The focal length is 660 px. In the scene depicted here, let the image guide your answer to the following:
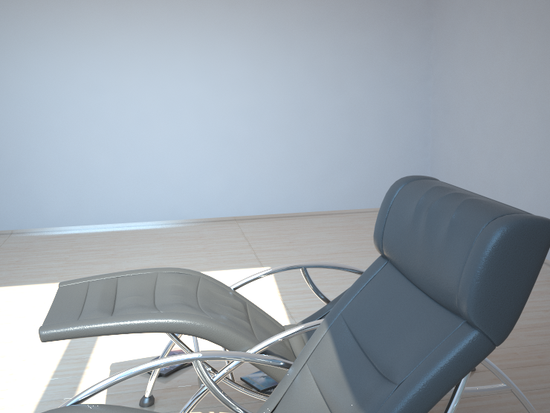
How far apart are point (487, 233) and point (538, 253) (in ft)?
0.42

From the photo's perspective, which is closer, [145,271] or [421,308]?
[421,308]

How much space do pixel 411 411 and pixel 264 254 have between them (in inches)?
172

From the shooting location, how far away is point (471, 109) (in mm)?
6612

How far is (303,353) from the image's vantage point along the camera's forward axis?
7.32ft

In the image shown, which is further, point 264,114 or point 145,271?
point 264,114

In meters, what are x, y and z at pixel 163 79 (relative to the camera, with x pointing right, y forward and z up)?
(-1.17, 6.97, 1.34)

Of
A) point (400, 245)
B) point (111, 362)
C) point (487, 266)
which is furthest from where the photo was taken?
point (111, 362)

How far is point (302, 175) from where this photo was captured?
24.4 feet

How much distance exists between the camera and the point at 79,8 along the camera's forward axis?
21.9ft

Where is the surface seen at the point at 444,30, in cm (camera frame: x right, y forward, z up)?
(183, 712, 190)

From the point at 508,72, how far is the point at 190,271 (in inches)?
158

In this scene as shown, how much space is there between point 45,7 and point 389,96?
377cm

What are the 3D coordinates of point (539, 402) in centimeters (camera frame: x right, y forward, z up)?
(129, 322, -95)

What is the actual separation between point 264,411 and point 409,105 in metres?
5.81

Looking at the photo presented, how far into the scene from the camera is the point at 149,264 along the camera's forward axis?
5.73 meters

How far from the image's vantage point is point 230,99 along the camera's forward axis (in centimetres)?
714

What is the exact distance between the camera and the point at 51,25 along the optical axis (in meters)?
6.67

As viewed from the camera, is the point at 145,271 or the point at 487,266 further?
the point at 145,271

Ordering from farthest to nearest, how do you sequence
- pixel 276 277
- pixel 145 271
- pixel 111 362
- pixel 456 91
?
1. pixel 456 91
2. pixel 276 277
3. pixel 111 362
4. pixel 145 271

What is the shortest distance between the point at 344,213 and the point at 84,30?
11.3 feet

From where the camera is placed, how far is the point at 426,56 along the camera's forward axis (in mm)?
7443

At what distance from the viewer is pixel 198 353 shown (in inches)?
88.6
